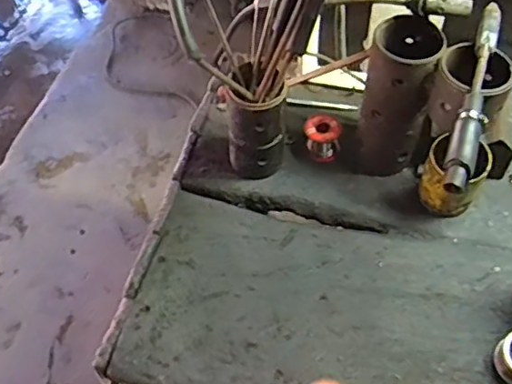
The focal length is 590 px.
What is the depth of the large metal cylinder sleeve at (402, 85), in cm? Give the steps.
Edges: (414, 14), (384, 175)
Actual span: about 22.4 cm
Apparent span = sqrt((414 - 384)^2 + (175 - 14)^2) = 164 px
Distance from the camera = focal length * actual span / apparent span = 590 * 22.4 / 164 = 80.6 cm
